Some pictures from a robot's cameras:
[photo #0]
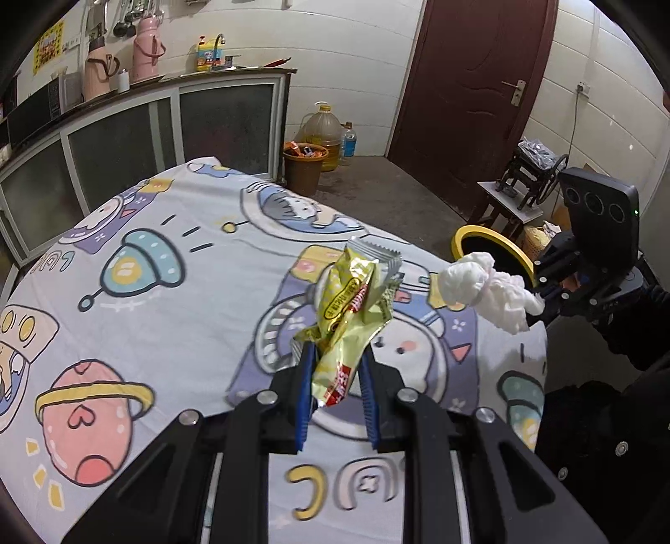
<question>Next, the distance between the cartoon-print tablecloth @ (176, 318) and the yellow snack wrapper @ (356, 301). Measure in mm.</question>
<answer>235</answer>
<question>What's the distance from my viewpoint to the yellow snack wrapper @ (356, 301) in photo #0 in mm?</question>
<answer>119</answer>
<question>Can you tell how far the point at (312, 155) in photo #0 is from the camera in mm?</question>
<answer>1309</answer>
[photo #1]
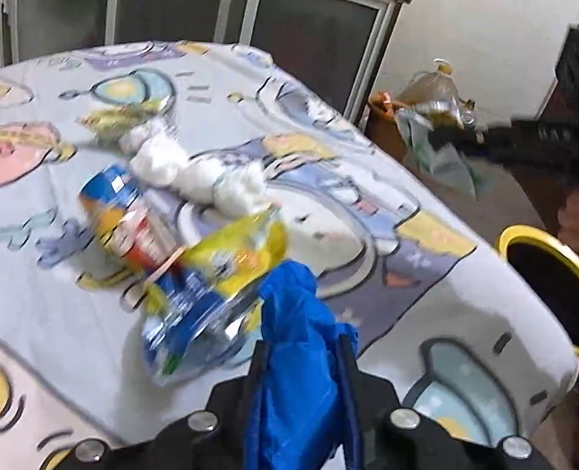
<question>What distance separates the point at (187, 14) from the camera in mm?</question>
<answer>1217</answer>
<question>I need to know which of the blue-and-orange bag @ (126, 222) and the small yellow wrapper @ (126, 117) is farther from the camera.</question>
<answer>small yellow wrapper</answer>
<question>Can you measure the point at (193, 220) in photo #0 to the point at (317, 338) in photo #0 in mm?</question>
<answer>356</answer>
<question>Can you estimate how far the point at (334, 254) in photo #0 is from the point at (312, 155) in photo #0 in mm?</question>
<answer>1174</answer>
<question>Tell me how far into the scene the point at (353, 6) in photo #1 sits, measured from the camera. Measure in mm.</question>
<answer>1178</answer>
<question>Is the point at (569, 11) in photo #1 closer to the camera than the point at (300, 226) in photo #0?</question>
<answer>no</answer>
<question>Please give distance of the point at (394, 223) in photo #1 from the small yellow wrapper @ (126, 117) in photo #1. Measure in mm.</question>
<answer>297</answer>
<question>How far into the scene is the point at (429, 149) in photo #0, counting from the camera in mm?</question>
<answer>1725</answer>
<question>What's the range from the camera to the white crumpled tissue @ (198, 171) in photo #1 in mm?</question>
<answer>322</answer>
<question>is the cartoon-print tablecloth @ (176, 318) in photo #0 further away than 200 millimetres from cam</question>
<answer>yes</answer>
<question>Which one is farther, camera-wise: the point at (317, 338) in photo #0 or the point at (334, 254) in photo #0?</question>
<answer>point at (334, 254) in photo #0</answer>
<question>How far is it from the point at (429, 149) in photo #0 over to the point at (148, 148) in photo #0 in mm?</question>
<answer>1879</answer>
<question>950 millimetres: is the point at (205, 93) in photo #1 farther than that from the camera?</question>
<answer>no</answer>
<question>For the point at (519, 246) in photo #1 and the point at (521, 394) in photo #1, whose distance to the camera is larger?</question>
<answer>point at (519, 246) in photo #1</answer>
